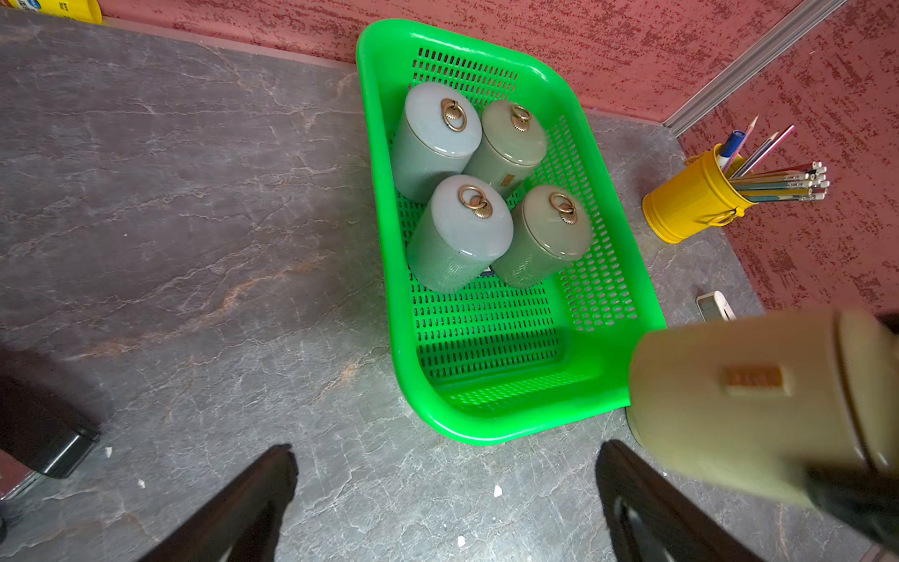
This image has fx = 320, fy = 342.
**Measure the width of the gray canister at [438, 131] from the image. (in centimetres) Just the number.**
7.4

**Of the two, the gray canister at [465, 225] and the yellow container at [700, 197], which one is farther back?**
yellow container

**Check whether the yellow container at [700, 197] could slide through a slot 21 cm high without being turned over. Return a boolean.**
True

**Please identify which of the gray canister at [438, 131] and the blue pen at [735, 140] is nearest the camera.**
gray canister

